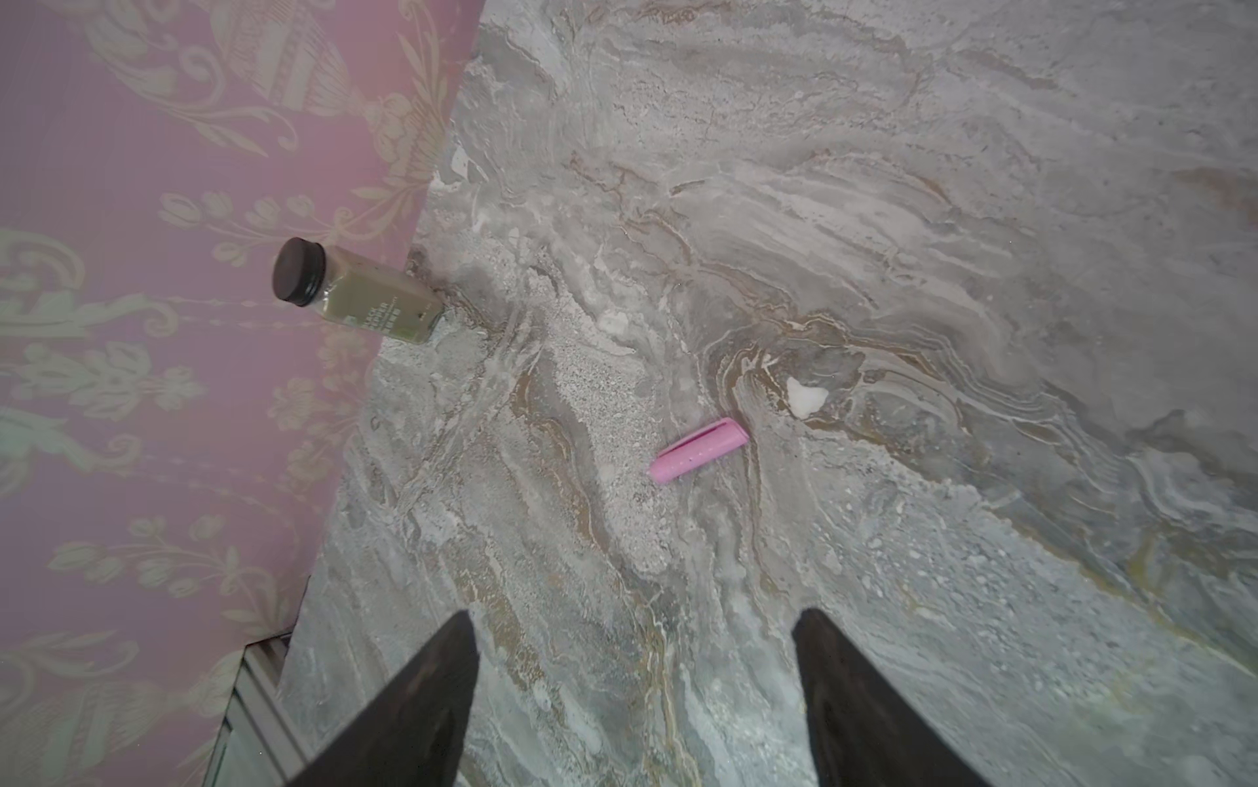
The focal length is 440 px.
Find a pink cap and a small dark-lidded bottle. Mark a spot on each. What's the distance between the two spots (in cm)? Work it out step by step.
Pink cap: pixel (718, 438), depth ~ 23.8 cm
Small dark-lidded bottle: pixel (360, 293), depth ~ 32.2 cm
Offset in the image plane ~ 26.1 cm
Depth offset = 32.2 - 23.8 = 8.4 cm
Straight-line distance = sqrt(offset in the image plane**2 + depth offset**2) = sqrt(26.1**2 + 8.4**2) = 27.4 cm
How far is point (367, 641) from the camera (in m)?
0.36
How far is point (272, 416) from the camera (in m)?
0.42
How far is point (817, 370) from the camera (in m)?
0.23
